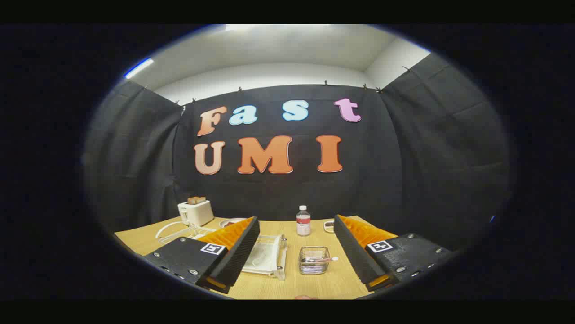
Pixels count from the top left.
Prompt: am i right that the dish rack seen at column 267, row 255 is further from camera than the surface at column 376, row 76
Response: No.

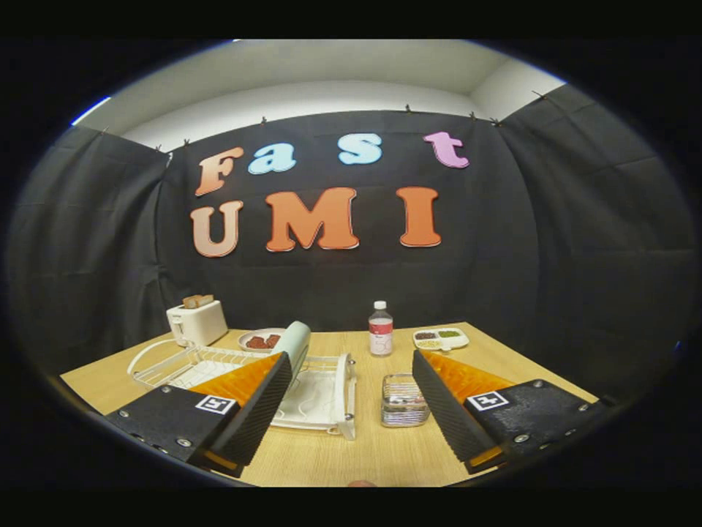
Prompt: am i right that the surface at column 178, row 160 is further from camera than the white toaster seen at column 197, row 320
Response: Yes.

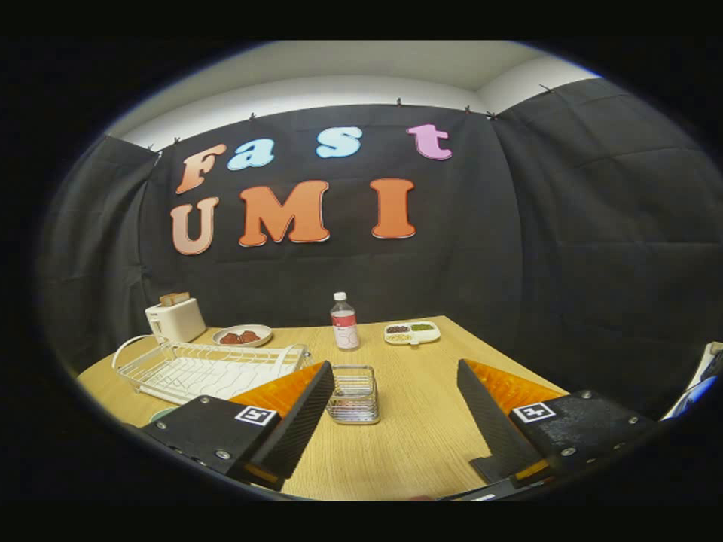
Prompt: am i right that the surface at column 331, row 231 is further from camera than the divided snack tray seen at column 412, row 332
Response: Yes.

